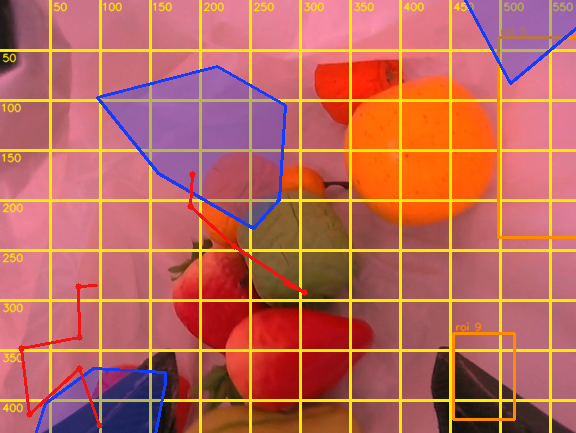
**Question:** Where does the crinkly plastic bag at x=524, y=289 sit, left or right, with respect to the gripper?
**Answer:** right

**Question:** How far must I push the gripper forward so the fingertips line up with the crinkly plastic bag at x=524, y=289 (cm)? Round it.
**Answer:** 8

